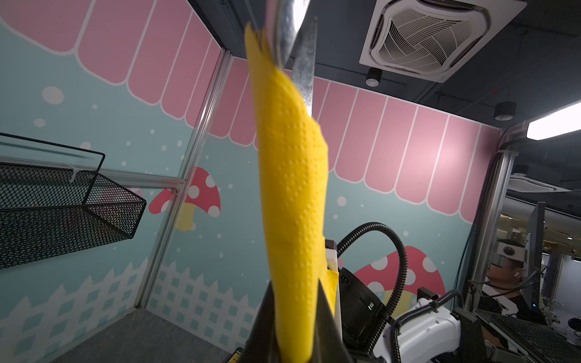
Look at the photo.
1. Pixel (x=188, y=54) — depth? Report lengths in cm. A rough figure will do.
Pixel (x=188, y=54) sits about 66 centimetres away.
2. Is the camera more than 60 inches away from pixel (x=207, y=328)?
no
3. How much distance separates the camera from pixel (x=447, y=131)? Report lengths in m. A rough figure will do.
Depth: 0.68 metres.
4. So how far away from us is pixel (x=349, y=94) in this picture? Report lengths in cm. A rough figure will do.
Roughly 73 centimetres from the viewpoint.
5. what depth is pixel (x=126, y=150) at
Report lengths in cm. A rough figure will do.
Close to 55 centimetres.
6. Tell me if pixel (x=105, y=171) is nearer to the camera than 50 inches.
yes
